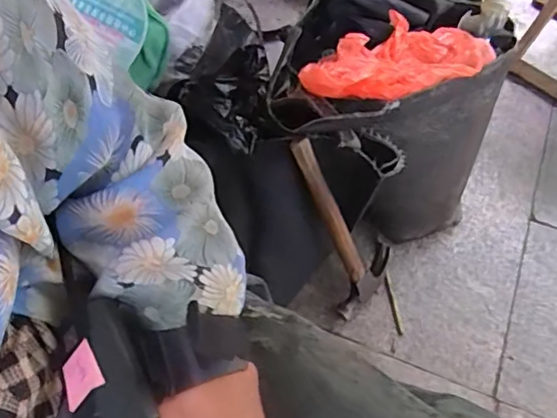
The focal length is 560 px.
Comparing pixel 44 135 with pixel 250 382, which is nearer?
pixel 44 135

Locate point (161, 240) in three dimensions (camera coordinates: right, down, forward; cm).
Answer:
(-6.1, 1.6, 29.8)

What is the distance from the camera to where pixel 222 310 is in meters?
0.301

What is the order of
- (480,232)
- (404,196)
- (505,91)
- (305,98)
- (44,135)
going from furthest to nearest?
(505,91)
(480,232)
(404,196)
(305,98)
(44,135)

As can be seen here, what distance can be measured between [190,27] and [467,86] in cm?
37.2

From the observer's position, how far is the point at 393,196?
0.808 metres

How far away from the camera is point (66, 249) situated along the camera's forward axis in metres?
0.311

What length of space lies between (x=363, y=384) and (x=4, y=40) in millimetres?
252

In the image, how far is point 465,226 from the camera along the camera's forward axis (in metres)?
0.892

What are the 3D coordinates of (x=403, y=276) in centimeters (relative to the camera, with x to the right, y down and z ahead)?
(18.6, 10.0, 84.0)

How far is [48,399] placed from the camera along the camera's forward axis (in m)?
0.277

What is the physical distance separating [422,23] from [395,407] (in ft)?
2.315

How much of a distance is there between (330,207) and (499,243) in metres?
0.335

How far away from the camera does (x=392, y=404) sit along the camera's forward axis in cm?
31.7

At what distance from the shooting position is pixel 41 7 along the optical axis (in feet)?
0.817

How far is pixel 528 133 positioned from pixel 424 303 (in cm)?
41.9

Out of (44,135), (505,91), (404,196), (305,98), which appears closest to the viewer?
(44,135)

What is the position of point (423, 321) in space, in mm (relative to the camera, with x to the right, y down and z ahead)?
(207, 160, 808)

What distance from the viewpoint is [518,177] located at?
953mm

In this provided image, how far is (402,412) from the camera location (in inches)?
12.36

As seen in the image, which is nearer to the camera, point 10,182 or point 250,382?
point 10,182

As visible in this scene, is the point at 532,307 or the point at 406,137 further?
the point at 532,307

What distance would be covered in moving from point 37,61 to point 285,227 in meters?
0.547
